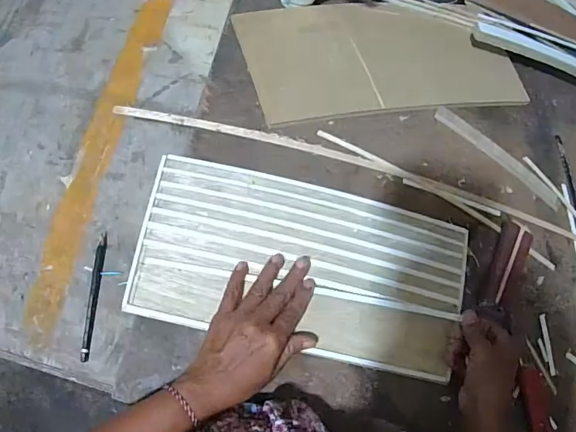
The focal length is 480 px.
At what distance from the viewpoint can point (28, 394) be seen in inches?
46.29

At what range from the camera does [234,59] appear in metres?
0.551

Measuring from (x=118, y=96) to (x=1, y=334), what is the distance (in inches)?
12.92

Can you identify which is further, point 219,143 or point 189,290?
point 219,143

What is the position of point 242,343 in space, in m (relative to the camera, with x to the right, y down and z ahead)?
(-0.037, 0.107, 0.387)

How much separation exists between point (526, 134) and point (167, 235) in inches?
19.07

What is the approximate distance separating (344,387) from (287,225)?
170 mm

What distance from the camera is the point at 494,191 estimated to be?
0.543m

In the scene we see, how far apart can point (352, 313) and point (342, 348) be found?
0.036m

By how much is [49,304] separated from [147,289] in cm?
13.8

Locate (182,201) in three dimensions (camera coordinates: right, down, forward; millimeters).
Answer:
(-105, -15, 472)

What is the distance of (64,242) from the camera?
0.499 metres

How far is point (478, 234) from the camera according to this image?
1.717 feet

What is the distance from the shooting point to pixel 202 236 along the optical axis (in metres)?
0.463

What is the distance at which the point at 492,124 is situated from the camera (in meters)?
0.575

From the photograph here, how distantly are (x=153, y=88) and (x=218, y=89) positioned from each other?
0.338 feet

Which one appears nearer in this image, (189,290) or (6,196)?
(189,290)

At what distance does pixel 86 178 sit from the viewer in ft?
1.738

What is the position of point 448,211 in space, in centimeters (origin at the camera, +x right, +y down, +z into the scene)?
(18.4, -1.2, 52.3)

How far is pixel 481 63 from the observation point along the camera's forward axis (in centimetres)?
59.9
